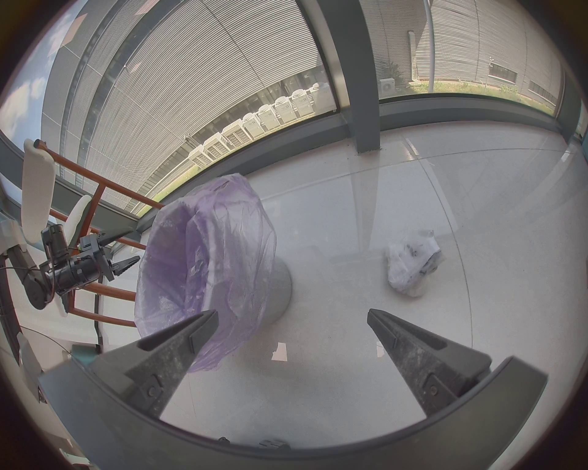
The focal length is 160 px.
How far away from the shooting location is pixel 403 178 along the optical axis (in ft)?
1.026

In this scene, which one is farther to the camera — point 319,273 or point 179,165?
point 179,165

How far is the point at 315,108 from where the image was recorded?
0.397 meters

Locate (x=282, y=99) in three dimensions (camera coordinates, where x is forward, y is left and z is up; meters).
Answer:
(0.374, 0.030, 0.398)

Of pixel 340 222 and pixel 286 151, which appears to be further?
pixel 286 151

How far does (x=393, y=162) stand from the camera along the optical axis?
0.335m

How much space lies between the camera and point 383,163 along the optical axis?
13.60 inches

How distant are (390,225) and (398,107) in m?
0.369

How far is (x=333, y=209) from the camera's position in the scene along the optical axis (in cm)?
36.3

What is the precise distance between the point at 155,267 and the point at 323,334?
34.2 centimetres

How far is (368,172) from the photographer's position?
0.355 meters

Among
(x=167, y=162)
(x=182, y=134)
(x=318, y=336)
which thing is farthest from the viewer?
(x=167, y=162)

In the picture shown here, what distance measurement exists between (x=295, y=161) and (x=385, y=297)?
43.4 cm

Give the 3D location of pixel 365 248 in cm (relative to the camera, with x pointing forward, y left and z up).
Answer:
(30.5, -14.8, -2.5)

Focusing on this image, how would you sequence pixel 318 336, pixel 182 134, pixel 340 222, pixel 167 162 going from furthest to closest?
pixel 167 162 → pixel 182 134 → pixel 340 222 → pixel 318 336

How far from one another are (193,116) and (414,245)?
0.674 m

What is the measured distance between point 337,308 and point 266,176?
16.94 inches

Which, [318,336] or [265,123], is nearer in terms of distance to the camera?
[318,336]

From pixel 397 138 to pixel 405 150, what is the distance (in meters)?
0.054

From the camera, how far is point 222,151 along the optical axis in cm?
53.1

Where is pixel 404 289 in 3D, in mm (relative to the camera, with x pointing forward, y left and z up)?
(226, -190, -91)

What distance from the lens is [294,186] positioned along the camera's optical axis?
1.418ft

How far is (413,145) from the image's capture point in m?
0.323
